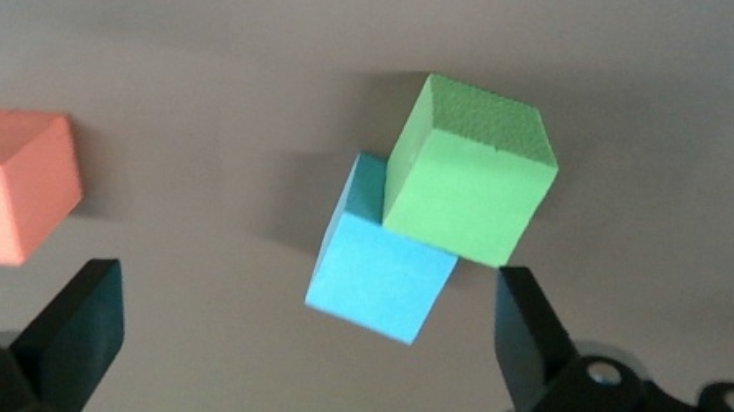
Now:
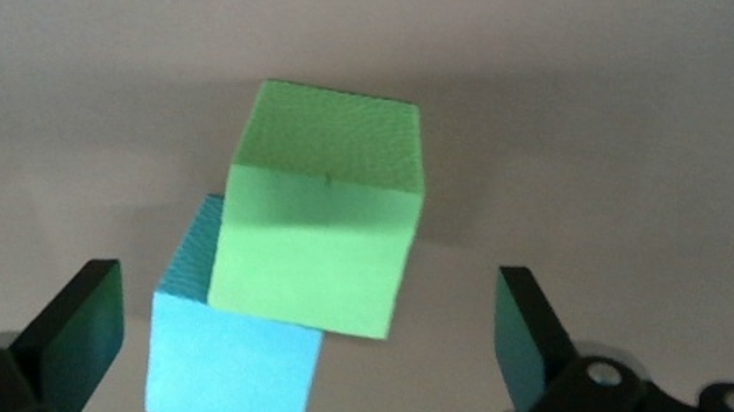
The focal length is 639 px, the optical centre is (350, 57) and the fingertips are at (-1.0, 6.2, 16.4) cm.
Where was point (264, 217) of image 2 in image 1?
[444, 168]
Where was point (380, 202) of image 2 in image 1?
[529, 169]
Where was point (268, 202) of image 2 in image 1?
[451, 158]
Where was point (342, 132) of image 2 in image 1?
[494, 118]
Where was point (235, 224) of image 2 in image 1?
[422, 170]
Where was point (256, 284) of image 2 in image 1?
[422, 217]
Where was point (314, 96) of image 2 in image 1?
[468, 90]
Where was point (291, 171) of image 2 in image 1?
[472, 139]
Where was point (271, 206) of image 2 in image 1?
[452, 161]
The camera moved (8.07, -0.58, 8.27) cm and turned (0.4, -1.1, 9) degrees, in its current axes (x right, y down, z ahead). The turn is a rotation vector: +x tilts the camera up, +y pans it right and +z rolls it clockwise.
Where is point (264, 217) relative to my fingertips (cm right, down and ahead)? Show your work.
In image 1: (444, 168)
Lens distortion: small
Corrected for the turn = (444, 168) rotated by (-0.4, 1.1, -9) degrees = (473, 156)
Shift in x = 473 - 264 = 209 px
Pixels from centre = 473 - 350 = 123 px
Depth = (focal length * move right - pixels from centre * move ahead) / shift = (639 * 8.07 - 123 * 8.27) / 209 = (5156.73 - 1017.21) / 209 = 4139.52 / 209 = 19.8 cm
Right of the camera = (x - centre x) * depth / focal length = (264 - 350) * 19.8 / 639 = -2.7 cm
Down from the camera = (y - centre y) * depth / focal length = (217 - 57) * 19.8 / 639 = 5.0 cm
Offset = (right, down, depth) - fingertips = (-2.7, 5.0, 19.8) - (-1.0, 6.2, 16.4) = (-1.7, -1.2, 3.4) cm
Between the fingers? no
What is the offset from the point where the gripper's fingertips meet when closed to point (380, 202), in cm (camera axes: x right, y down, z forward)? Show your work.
In image 1: (529, 169)
Lens distortion: small
Corrected for the turn = (529, 169) rotated by (-0.4, 1.1, -9) degrees = (558, 144)
Shift in x = 558 - 380 = 178 px
Pixels from centre = 558 - 350 = 208 px
Depth = (focal length * move right - pixels from centre * move ahead) / shift = (639 * 8.07 - 208 * 8.27) / 178 = (5156.73 - 1720.16) / 178 = 3436.57 / 178 = 19.3 cm
Right of the camera = (x - centre x) * depth / focal length = (380 - 350) * 19.3 / 639 = 0.9 cm
Down from the camera = (y - centre y) * depth / focal length = (202 - 57) * 19.3 / 639 = 4.4 cm
Offset = (right, down, depth) - fingertips = (0.9, 4.4, 19.3) - (-1.0, 6.2, 16.4) = (1.9, -1.8, 2.9) cm
Between the fingers? no
